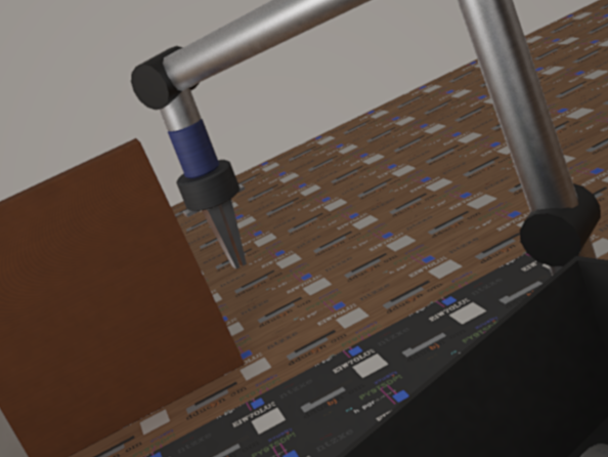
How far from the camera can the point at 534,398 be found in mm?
818

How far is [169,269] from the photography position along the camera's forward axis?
266.9 cm

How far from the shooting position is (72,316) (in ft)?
8.553

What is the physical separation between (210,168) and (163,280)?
4.909 ft

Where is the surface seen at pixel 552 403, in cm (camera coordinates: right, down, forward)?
(23.4, 16.5, 83.2)

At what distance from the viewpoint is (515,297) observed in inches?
45.85

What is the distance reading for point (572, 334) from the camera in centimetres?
84.2

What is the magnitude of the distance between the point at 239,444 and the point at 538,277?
0.460m

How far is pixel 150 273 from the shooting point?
265.3 cm

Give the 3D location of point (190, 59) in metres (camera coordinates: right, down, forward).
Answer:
(-0.148, -0.220, 1.121)

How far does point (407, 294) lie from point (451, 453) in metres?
2.082

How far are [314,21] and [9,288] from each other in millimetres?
1820

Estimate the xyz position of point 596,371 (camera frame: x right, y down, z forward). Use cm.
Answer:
(28.7, 14.0, 86.6)

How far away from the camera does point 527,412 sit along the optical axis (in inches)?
32.04

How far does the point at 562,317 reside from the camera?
0.831 meters

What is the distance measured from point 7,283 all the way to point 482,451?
2024mm

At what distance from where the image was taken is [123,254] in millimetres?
2613
